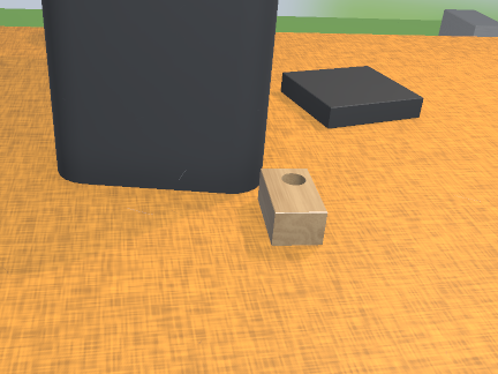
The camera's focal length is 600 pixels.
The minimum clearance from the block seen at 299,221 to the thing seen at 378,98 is 17.4 centimeters.
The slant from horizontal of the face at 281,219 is 90 deg.
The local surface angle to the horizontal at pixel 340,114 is 90 deg.
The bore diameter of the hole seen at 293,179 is 2.2 centimeters.
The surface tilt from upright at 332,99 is 89 deg.
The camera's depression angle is 29 deg.
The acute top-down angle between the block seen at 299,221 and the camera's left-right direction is 82 deg.
